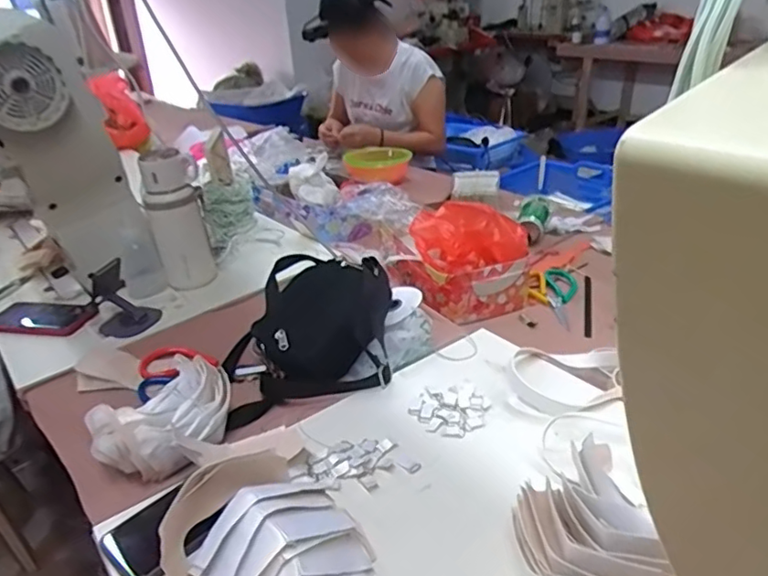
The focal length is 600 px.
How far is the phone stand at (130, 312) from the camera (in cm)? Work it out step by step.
Edges: (91, 273), (140, 334)
Real size ≈ 12.2 cm
Size in the image = √((140 − 91)² + (334 − 273)²) = 78 px
Depth = focal length × real size ÷ size in the image = 600 × 12.2 ÷ 78 = 93.8 cm
